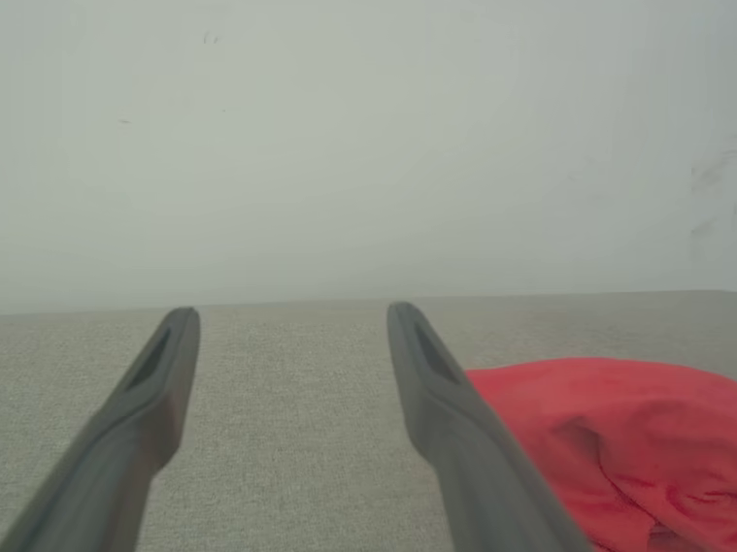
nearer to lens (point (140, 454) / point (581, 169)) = point (140, 454)
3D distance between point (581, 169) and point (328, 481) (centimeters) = 60
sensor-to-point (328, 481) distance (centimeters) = 27
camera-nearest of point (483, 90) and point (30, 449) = point (30, 449)
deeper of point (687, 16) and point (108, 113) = point (687, 16)
